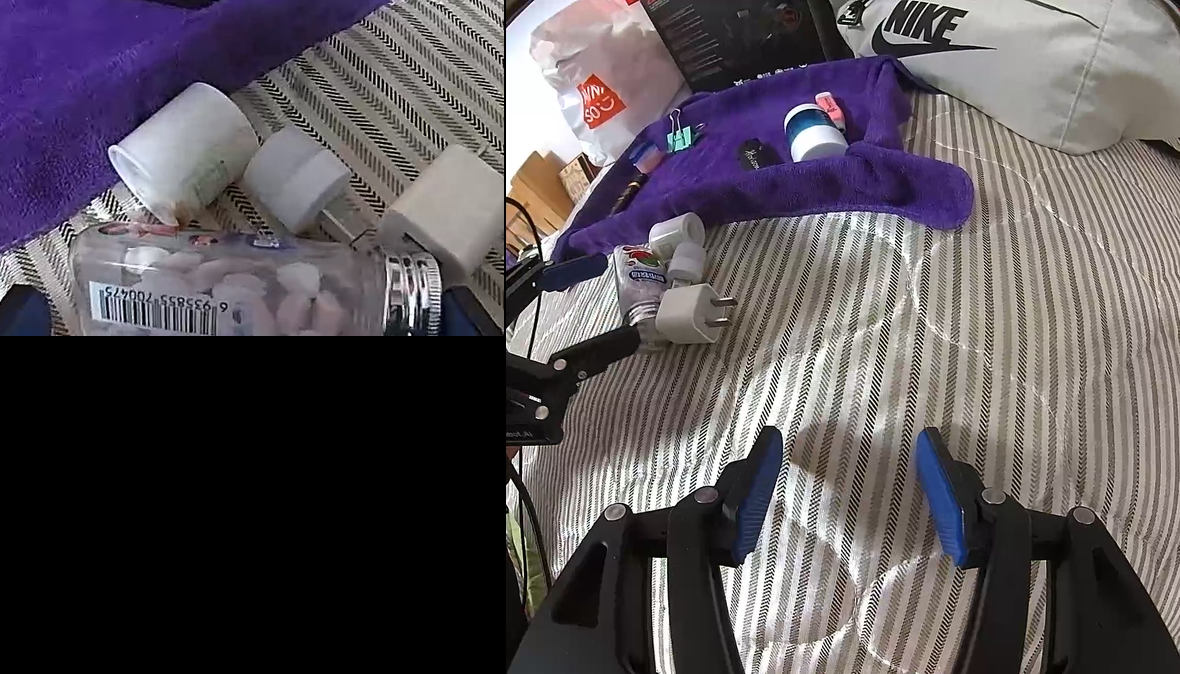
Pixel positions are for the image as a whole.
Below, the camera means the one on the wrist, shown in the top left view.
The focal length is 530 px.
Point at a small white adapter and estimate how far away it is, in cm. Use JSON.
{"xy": [301, 184], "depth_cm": 13.2}
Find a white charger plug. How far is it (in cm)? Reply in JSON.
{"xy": [452, 219], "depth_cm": 11.8}
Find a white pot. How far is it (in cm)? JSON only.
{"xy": [185, 150], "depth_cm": 13.2}
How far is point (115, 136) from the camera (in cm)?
13.9
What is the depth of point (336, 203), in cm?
14.8
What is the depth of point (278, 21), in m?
0.153
